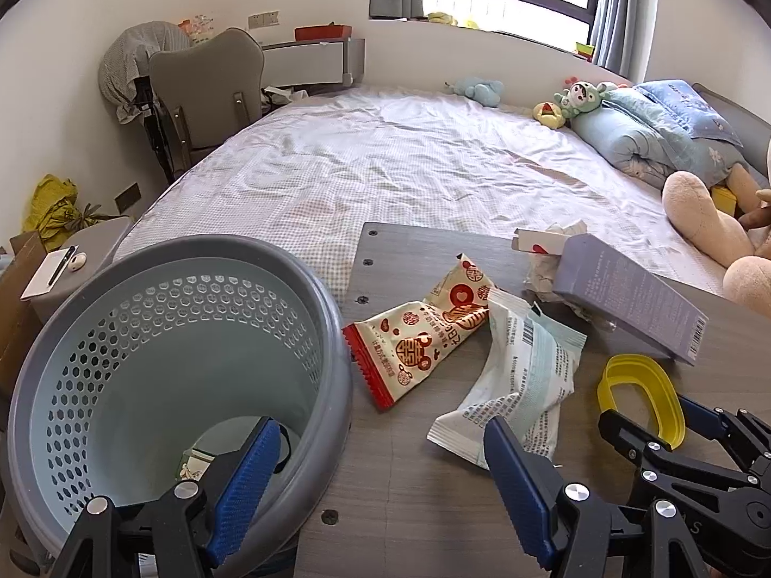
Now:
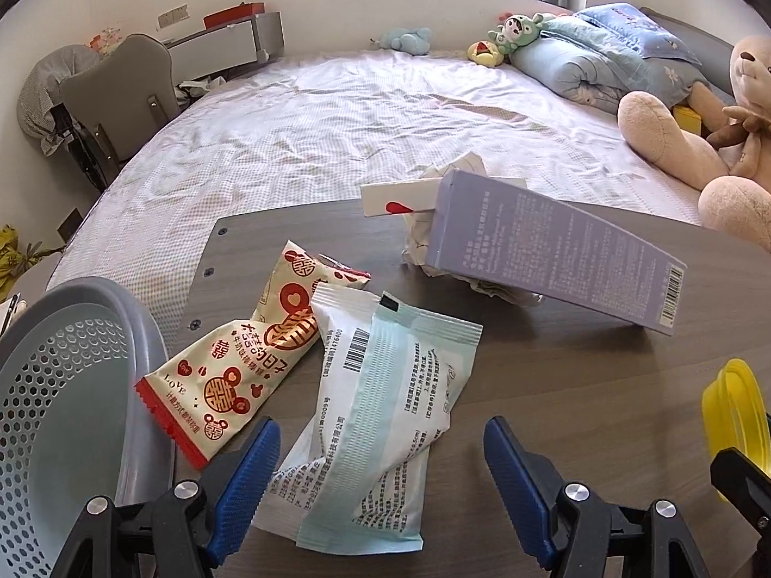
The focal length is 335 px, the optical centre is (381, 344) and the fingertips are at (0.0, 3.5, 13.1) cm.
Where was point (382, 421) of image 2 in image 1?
[545, 377]
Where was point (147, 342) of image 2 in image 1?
[330, 302]
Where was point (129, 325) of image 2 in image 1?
[311, 285]
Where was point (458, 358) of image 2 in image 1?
[573, 354]
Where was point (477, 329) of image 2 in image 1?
[583, 337]
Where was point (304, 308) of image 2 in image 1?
[468, 304]
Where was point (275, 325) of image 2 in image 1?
[446, 312]
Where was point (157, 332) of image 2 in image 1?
[331, 298]
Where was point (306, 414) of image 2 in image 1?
[465, 378]
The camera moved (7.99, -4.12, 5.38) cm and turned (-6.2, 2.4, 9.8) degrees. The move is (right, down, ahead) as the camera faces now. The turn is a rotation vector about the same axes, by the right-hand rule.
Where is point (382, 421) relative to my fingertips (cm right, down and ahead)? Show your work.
In image 1: (545, 377)
Lens distortion: too large to triangulate
Depth: about 11.1 cm
Right of the camera = (x - centre x) * depth / focal length = (382 - 381) * 11.1 / 335 = 0.0 cm
Down from the camera = (y - centre y) * depth / focal length = (421 - 344) * 11.1 / 335 = 2.6 cm
From the fingertips = (right, down, depth) - fingertips = (0.0, 2.6, 11.1) - (0.0, 3.5, 13.1) = (0.0, -0.9, -2.0) cm
Would closing now pinch that exact spot? maybe
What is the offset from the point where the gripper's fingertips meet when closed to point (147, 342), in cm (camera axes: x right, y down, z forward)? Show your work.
In image 1: (330, 302)
Lens distortion: too large to triangulate
Depth: about 14.7 cm
Right of the camera: about -12.5 cm
Down from the camera: about -0.1 cm
From the fingertips = (right, down, depth) - fingertips = (-12.5, -0.1, 14.7) - (0.0, 3.5, 13.1) = (-12.5, -3.6, 1.6) cm
Would closing now pinch that exact spot? no
